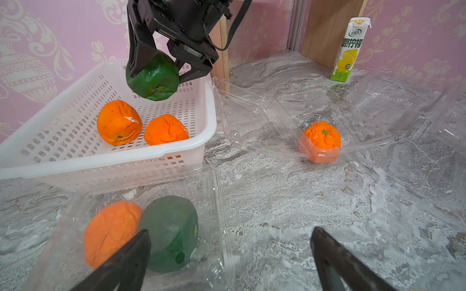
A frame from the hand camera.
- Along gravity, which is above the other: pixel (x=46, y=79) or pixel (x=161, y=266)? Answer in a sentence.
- The one that's higher is pixel (x=46, y=79).
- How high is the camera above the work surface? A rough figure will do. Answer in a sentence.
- The lens's height over the work surface is 23 cm.
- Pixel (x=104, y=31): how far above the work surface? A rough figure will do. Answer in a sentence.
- Measured up from the work surface, pixel (x=104, y=31) is at 16 cm.
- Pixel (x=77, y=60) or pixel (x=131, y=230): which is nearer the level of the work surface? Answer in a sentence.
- Of pixel (x=77, y=60) and pixel (x=131, y=230), pixel (x=131, y=230) is lower.
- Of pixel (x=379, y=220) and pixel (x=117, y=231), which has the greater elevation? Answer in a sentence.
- The one that's higher is pixel (x=117, y=231).
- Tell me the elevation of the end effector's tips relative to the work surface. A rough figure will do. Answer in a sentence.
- The fingertips are 13 cm off the work surface.
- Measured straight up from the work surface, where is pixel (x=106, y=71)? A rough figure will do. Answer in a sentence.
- Pixel (x=106, y=71) is 9 cm above the work surface.
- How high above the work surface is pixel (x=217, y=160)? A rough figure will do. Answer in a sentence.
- Pixel (x=217, y=160) is 0 cm above the work surface.
